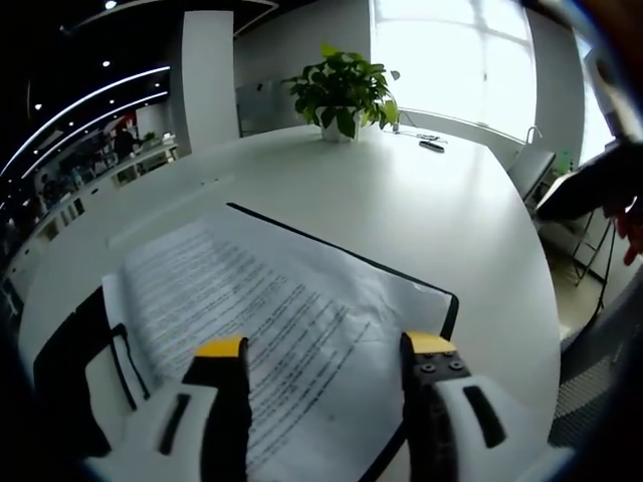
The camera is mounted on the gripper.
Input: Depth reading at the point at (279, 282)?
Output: 16.1 cm.
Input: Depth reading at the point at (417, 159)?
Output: 50.6 cm.
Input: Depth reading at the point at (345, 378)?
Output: 9.9 cm.
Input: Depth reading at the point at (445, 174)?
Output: 41.2 cm.
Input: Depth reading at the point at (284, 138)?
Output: 80.3 cm.
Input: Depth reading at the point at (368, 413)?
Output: 8.1 cm.
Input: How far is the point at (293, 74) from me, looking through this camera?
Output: 213.8 cm.
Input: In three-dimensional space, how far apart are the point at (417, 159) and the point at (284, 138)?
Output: 55.5 cm.
